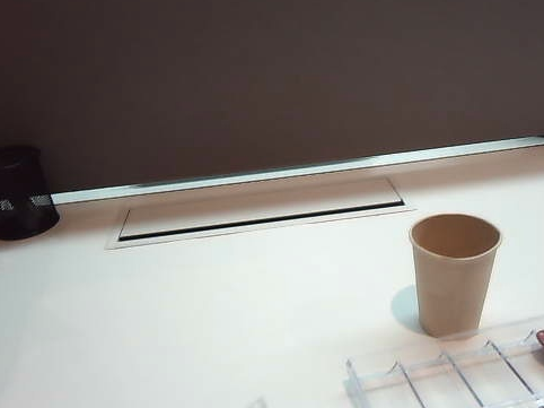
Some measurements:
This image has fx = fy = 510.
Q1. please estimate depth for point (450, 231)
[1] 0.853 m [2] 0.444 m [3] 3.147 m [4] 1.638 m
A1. 2

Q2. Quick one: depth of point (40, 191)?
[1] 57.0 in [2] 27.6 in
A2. 2

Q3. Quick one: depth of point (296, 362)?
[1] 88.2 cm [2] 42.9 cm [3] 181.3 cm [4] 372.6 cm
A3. 2

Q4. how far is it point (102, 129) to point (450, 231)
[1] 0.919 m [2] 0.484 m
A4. 2

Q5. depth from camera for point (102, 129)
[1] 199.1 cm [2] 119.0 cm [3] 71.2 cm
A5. 3

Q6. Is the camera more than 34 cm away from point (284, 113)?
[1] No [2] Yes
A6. 2

